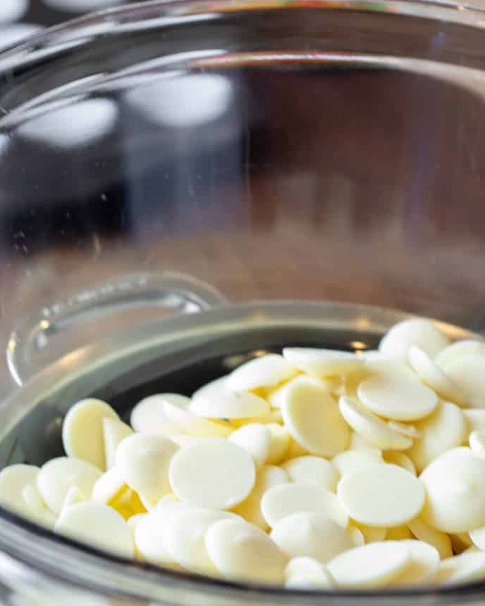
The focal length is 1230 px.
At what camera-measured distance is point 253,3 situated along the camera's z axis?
1.67 feet

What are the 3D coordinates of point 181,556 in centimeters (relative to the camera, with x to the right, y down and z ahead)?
(-2, 8, 38)

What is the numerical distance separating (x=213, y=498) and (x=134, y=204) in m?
0.17

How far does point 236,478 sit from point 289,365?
0.24ft

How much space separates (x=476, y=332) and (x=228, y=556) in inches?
8.0

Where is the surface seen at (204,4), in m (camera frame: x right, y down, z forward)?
(-0.02, -0.12, 0.51)

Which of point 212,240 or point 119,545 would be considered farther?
point 212,240

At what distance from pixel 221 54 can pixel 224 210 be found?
0.23 ft

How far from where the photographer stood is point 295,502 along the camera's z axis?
413 mm

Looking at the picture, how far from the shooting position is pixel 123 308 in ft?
1.76

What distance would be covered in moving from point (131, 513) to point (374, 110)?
0.73 ft

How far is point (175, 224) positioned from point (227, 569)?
0.21m

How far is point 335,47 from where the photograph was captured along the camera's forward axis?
0.52 meters

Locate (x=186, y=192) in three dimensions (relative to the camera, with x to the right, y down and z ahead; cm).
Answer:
(-2, -5, 55)

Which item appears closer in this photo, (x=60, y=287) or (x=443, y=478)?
(x=443, y=478)

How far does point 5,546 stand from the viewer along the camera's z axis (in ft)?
0.99

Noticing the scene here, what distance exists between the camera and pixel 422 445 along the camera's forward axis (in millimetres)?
448

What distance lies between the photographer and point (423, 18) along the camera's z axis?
0.50 metres

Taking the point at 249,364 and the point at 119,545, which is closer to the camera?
the point at 119,545

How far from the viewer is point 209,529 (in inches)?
15.1

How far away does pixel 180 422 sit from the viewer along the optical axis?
0.46 m
